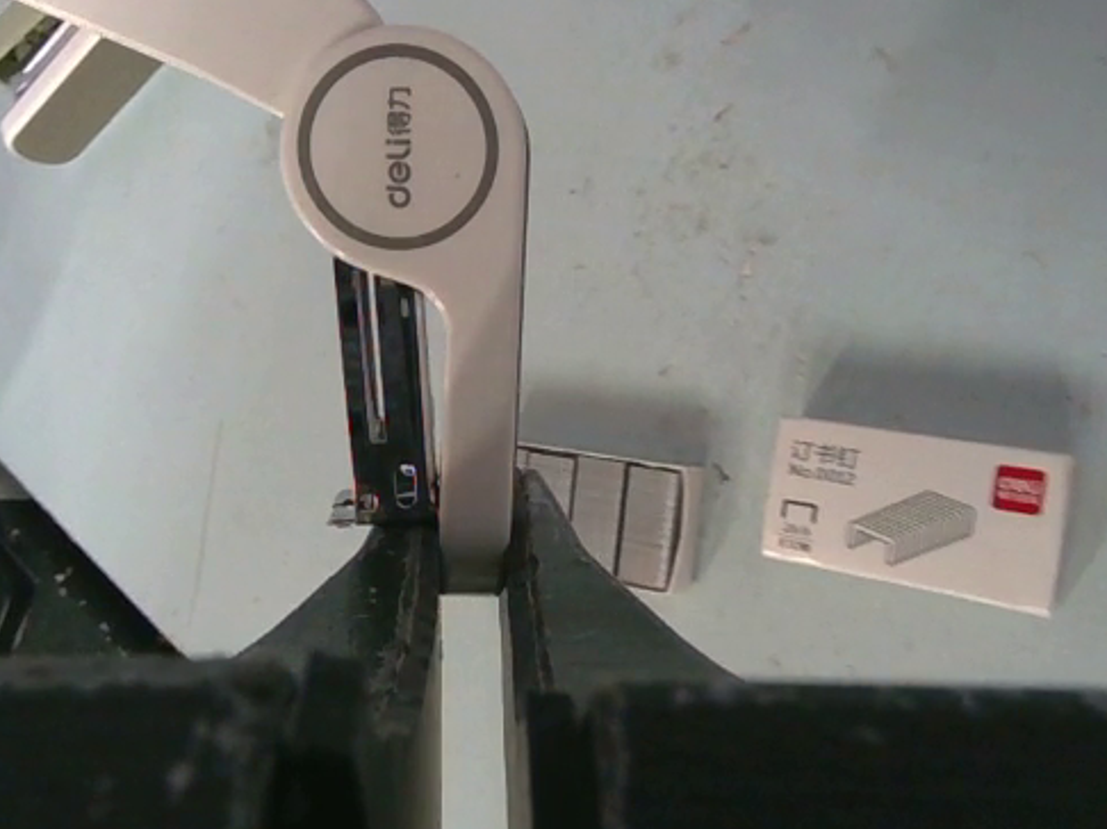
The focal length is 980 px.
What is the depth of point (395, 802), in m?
0.064
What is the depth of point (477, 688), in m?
0.259
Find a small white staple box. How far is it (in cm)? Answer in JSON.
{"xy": [930, 513], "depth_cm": 18.8}
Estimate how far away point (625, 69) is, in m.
0.247
